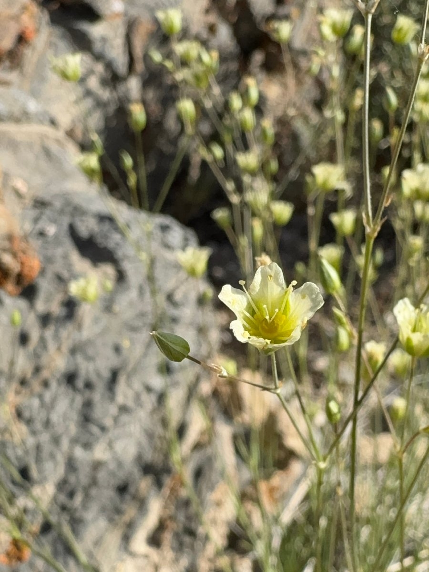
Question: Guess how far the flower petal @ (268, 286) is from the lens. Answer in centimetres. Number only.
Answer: 10.4

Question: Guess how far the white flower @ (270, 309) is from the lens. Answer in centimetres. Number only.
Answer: 10.6

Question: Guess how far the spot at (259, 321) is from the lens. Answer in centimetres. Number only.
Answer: 10.6

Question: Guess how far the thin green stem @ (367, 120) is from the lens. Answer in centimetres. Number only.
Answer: 9.8

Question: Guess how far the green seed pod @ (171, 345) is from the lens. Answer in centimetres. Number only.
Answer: 9.9

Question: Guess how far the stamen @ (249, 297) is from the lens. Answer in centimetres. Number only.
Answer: 10.3

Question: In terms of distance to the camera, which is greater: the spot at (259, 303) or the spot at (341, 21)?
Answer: spot at (341, 21)

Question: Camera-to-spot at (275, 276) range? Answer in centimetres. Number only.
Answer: 10.3

